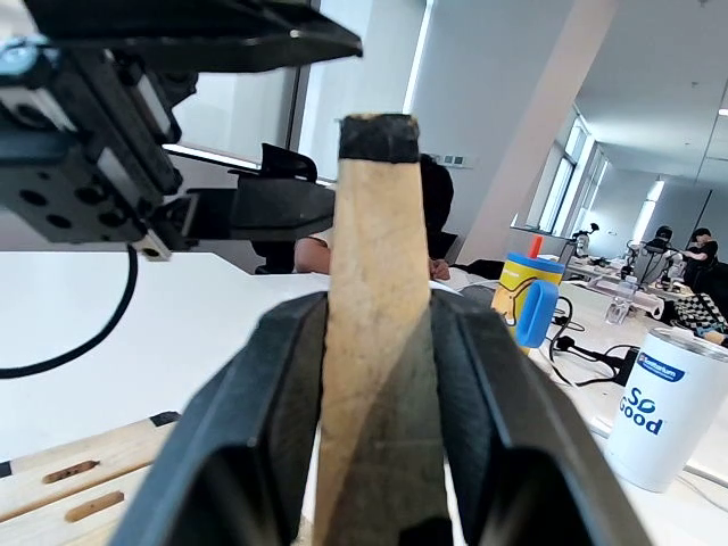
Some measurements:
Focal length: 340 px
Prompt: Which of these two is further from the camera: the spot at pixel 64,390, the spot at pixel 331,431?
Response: The spot at pixel 64,390.

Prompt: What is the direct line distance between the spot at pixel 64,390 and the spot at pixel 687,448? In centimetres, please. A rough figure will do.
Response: 63 centimetres.

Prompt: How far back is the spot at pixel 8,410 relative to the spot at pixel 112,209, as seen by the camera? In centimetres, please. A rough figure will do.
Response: 16 centimetres.

